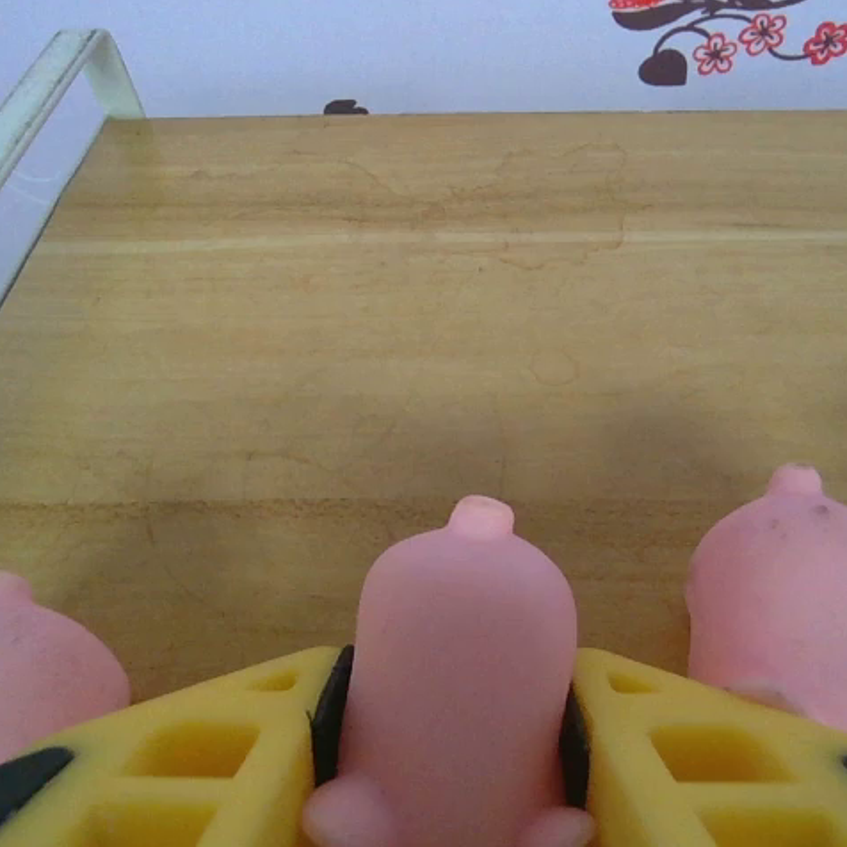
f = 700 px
**Are my finger tips less than 1.1 cm off from the pink pig toy seen at (461, 634)?**
no

